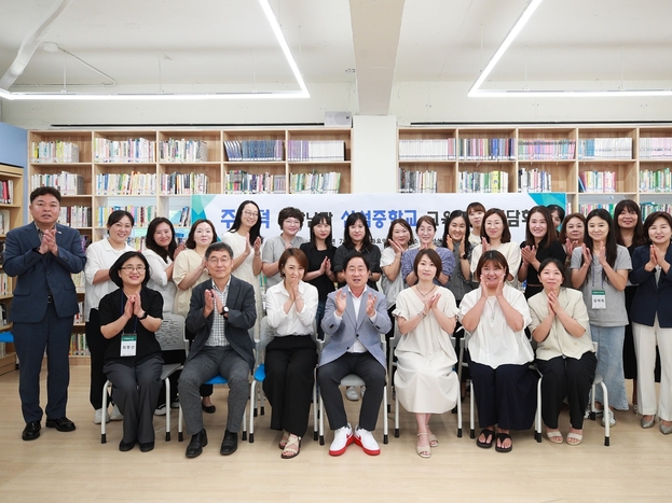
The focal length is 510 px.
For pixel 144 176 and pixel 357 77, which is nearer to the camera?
pixel 357 77

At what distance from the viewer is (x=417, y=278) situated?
142 inches

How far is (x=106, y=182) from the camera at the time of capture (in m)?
6.05

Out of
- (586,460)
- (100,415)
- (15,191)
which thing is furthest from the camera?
(15,191)

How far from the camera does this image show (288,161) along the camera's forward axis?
5982 mm

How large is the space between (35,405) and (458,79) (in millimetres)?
5548

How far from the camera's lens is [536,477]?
285 cm

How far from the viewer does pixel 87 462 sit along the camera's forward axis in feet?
10.2

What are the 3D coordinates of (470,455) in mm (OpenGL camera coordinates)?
(854, -1290, -3192)

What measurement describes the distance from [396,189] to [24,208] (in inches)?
170

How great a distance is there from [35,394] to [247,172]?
344cm

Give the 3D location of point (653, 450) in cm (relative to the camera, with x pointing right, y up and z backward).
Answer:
(203, -128, -321)

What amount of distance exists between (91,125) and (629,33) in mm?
6166

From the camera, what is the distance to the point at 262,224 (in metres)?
5.38

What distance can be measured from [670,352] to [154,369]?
354 centimetres

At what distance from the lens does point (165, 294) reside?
13.1ft

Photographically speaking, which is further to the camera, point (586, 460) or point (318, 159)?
point (318, 159)

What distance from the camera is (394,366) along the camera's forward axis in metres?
4.06

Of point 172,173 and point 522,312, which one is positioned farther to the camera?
point 172,173

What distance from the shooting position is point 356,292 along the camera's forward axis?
350 centimetres

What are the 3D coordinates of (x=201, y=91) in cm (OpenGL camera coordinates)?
(-172, 205, -649)

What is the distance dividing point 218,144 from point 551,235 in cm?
417

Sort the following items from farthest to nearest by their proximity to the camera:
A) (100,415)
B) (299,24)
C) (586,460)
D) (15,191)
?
(15,191)
(299,24)
(100,415)
(586,460)
